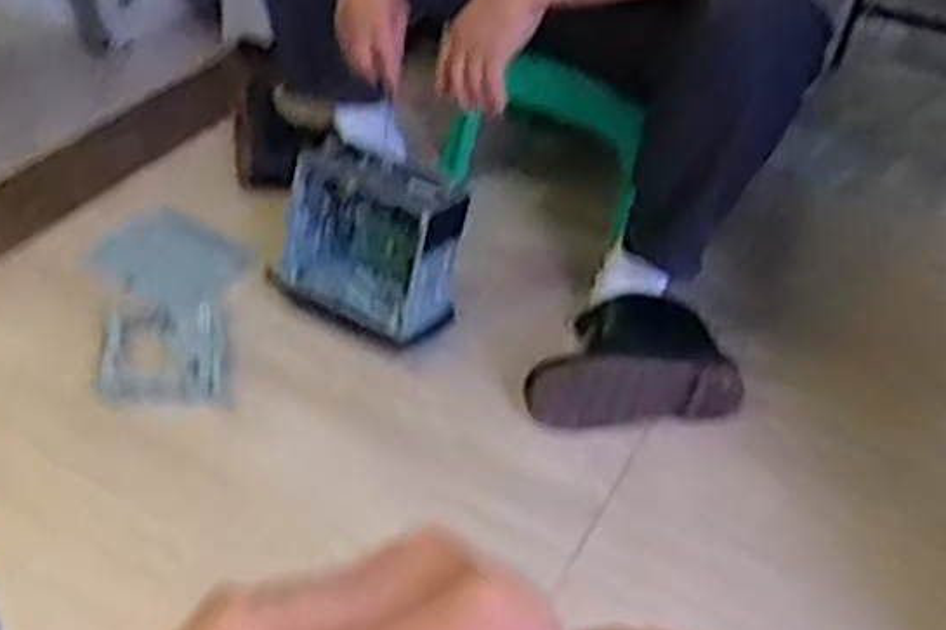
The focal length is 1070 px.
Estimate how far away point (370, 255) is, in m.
1.219
